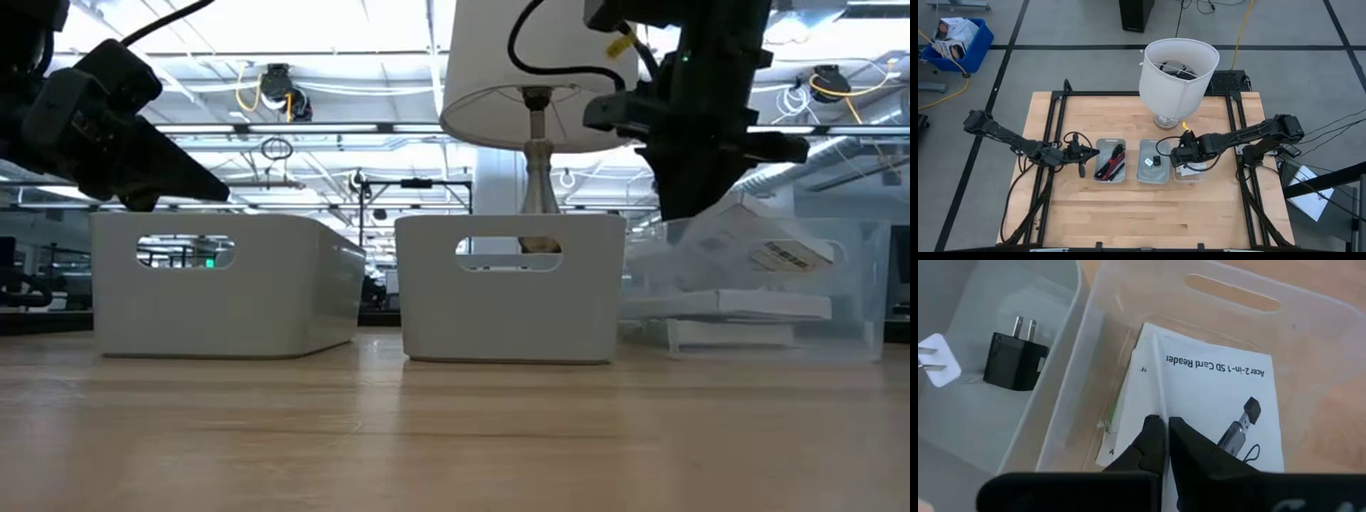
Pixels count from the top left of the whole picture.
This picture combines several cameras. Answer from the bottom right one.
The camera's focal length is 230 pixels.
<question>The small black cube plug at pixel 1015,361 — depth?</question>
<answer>around 6.6 in</answer>
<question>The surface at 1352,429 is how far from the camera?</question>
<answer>around 7.1 in</answer>
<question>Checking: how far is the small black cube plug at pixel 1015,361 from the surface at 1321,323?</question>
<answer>around 9.4 in</answer>
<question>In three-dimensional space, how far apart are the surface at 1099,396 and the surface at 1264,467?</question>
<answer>around 5.2 in</answer>
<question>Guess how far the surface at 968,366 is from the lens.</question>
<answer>around 6.3 in</answer>
